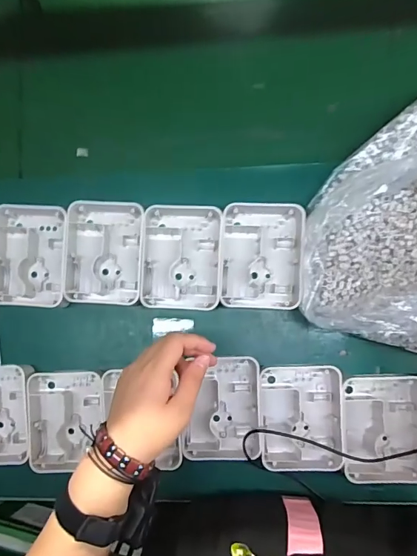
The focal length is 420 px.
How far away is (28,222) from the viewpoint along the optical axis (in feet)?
1.89

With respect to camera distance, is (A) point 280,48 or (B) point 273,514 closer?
(B) point 273,514

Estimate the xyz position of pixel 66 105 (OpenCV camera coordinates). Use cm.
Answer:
(-19.6, -22.8, 59.9)

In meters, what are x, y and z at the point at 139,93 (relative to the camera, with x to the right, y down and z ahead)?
(-0.097, -0.242, 0.609)

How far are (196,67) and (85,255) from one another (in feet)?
0.95

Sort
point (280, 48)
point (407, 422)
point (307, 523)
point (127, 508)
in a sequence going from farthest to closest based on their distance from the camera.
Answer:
point (280, 48), point (407, 422), point (307, 523), point (127, 508)

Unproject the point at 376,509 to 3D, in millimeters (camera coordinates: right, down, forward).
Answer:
(201, 282, 497)

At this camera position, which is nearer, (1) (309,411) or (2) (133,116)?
(1) (309,411)

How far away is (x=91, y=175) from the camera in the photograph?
60.9 centimetres

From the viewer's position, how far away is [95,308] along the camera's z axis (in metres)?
0.58

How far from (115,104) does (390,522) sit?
2.062ft

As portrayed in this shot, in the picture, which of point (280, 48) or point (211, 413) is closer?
point (211, 413)

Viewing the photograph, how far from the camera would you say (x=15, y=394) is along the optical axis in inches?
21.11

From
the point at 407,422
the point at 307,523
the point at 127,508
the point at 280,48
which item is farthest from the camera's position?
the point at 280,48

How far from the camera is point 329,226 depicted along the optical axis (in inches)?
21.78

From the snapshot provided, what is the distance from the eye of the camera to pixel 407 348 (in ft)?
1.79

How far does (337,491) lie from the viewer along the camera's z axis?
0.54 m

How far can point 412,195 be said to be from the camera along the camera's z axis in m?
0.57

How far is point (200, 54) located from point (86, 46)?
0.15m

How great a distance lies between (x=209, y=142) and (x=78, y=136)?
0.18 m

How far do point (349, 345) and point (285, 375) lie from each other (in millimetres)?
90

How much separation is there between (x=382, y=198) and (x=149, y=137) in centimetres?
31.6

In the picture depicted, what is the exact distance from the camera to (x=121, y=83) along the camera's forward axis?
60.2cm
